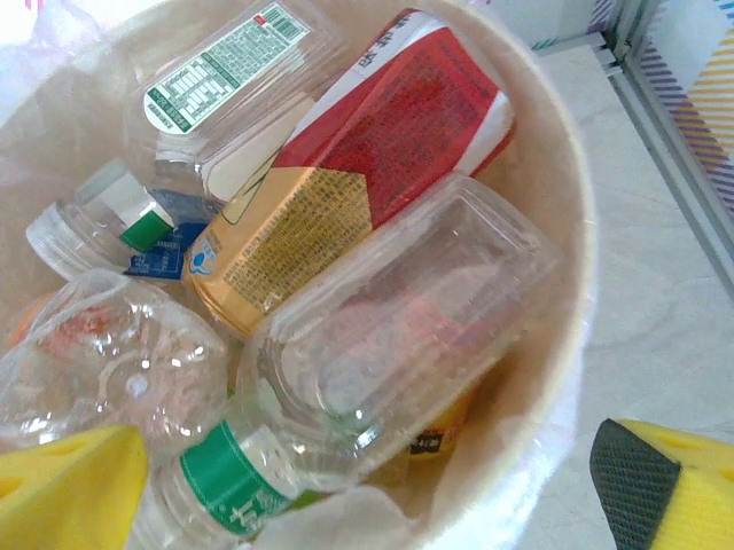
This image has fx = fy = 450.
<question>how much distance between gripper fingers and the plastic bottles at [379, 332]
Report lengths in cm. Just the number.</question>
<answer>5.1</answer>
